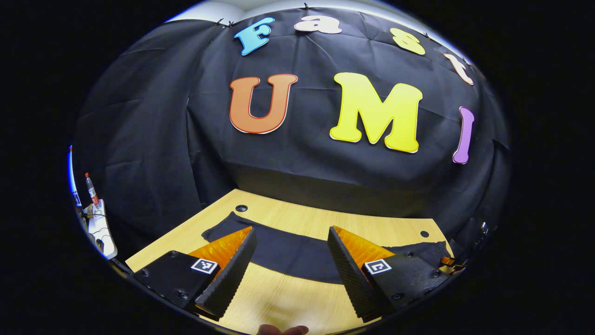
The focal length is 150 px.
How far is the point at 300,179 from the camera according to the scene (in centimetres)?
60.2

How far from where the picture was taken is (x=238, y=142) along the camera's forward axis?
616 mm

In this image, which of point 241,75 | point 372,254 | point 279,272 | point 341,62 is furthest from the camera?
point 241,75

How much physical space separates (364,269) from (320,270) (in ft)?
1.158

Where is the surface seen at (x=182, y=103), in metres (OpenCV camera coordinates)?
(-0.595, -0.394, 0.522)

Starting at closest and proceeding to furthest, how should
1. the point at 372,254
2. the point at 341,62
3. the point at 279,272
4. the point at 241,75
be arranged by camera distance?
the point at 372,254 → the point at 279,272 → the point at 341,62 → the point at 241,75

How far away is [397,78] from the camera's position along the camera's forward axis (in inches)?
14.58

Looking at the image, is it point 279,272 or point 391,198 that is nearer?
point 279,272

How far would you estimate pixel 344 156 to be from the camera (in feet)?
1.716

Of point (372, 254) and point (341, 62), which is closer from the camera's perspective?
point (372, 254)

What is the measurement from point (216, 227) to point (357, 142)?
60.9 cm

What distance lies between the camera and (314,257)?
37.2cm

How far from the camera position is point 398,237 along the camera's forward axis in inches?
17.39

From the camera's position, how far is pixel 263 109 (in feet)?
1.808

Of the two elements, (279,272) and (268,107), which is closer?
(279,272)

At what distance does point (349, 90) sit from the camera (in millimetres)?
443

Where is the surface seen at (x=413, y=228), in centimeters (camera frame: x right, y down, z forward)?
(53.8, 30.5, 48.3)

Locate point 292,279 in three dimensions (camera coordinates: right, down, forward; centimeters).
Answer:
(-1.3, 32.0, 28.8)

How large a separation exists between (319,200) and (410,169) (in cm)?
41.7

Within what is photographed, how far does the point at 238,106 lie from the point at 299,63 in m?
0.340

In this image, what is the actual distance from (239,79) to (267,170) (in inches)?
19.90

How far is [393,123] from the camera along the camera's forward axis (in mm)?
436

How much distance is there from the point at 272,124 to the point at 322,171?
0.960 ft
